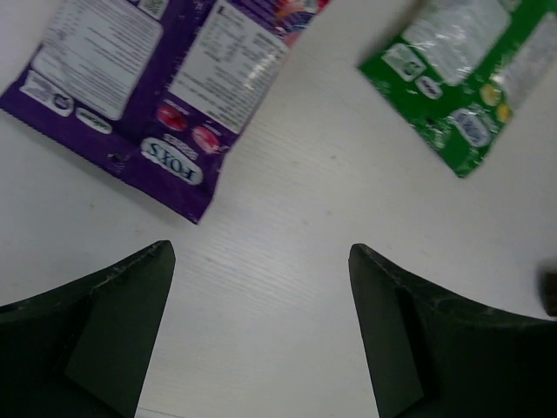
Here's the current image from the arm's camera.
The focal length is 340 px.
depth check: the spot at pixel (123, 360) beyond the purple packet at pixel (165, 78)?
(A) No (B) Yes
(A)
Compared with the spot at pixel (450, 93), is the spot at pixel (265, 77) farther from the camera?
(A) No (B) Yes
(A)
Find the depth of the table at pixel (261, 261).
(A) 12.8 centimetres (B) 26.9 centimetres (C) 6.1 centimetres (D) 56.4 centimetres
(B)
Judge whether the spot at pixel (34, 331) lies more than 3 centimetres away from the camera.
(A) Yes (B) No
(A)
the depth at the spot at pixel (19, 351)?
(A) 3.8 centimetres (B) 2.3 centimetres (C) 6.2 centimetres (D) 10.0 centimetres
(C)
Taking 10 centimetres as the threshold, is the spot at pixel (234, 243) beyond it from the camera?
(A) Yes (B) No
(A)
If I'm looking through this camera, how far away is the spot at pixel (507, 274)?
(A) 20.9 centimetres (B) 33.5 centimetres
(B)
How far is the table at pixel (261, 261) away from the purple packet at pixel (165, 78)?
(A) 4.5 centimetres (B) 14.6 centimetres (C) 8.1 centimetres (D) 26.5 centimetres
(B)
